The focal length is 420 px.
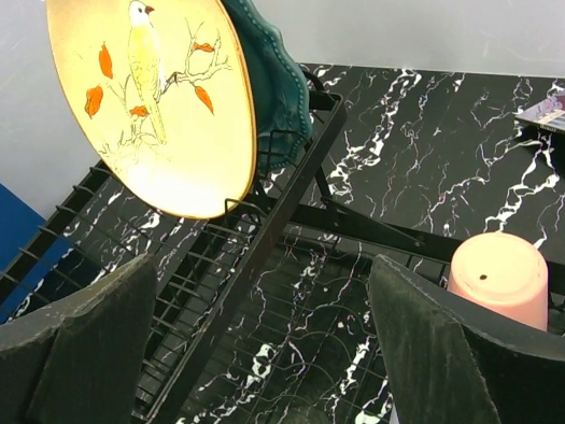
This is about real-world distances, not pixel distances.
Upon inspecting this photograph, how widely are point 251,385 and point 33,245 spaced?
268 millimetres

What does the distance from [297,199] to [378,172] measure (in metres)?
0.328

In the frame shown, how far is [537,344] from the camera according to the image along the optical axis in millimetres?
73

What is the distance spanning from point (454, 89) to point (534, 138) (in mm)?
147

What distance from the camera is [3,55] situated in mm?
664

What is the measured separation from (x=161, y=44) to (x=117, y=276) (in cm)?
20.5

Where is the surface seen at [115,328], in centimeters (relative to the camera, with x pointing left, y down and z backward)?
(4.4, 3.1, -10.9)

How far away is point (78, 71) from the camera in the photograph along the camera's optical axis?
328 mm

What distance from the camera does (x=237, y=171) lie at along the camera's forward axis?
0.278 m

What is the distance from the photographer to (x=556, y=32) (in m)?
0.551

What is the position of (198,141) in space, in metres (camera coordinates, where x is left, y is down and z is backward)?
(0.060, -0.051, -0.301)

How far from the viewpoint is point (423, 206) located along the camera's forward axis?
1.764 ft

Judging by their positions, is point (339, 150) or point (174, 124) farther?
point (339, 150)

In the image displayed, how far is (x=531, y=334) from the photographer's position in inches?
3.22

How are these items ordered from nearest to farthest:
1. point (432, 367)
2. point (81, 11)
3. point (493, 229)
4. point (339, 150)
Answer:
point (432, 367) < point (81, 11) < point (493, 229) < point (339, 150)

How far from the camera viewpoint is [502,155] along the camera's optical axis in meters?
0.546

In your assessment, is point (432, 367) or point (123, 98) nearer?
point (432, 367)

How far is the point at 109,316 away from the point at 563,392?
0.093 metres

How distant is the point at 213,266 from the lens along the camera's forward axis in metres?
0.581

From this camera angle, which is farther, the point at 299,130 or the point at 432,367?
the point at 299,130

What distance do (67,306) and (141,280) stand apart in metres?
0.035

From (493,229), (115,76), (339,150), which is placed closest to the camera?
(115,76)

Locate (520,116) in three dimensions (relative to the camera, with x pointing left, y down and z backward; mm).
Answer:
(-303, -122, -546)
